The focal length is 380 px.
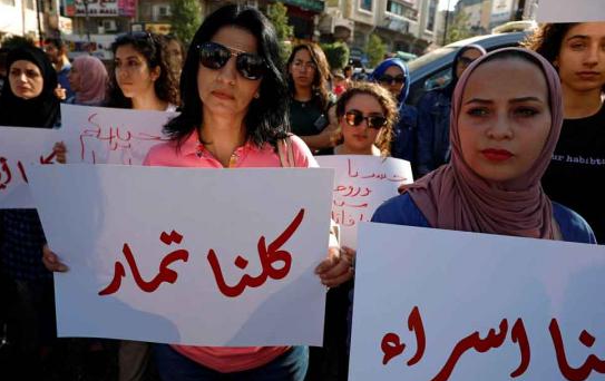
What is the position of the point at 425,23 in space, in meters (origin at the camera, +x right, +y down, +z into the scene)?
(15.04, -20.54, 47.64)

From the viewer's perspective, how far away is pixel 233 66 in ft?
4.12

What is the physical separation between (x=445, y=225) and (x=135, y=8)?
30518 mm

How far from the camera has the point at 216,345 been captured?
1161mm

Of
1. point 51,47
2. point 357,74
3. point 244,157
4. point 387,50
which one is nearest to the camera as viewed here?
point 244,157

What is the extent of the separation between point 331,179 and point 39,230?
1.94m

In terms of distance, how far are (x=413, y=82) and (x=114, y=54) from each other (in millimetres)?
2547

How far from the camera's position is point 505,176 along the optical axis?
95 centimetres

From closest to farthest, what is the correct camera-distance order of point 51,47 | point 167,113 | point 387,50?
point 167,113 < point 51,47 < point 387,50

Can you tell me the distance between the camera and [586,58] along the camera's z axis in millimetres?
1446

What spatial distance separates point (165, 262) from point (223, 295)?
20cm

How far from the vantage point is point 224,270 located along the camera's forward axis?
1137mm

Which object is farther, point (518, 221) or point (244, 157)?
point (244, 157)

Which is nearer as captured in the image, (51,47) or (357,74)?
(51,47)

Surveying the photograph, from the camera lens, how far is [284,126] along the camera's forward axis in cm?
146

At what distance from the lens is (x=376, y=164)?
1913 millimetres

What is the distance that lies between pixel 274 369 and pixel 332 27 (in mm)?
35332

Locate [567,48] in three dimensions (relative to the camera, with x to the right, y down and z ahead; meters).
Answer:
(1.01, -0.54, 1.50)

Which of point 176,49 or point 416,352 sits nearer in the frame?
point 416,352

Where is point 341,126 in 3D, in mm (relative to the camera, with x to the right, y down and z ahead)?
(228, -379, 2272)

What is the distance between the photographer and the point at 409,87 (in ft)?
11.4

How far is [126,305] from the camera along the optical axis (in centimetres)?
117

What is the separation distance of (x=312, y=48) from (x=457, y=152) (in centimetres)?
235
